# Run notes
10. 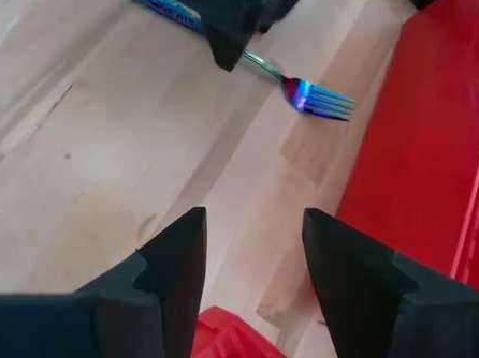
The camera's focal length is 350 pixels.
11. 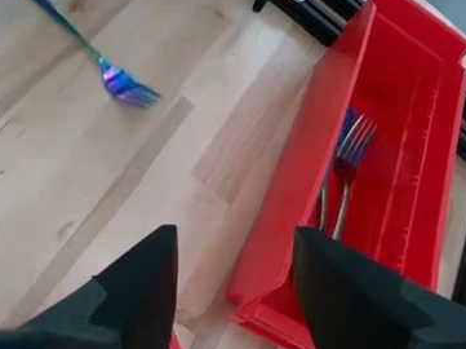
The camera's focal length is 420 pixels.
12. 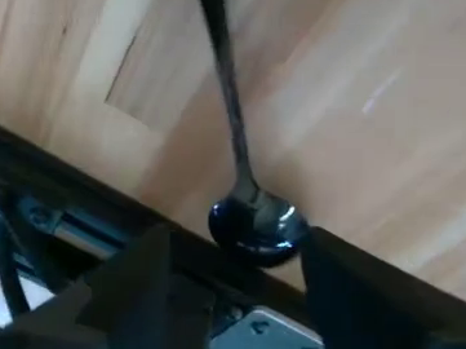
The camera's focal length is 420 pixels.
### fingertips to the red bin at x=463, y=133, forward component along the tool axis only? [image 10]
about 3.9in

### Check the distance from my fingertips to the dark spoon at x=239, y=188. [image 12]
about 3.2in

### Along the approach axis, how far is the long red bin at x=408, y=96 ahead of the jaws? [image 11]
about 12.2in

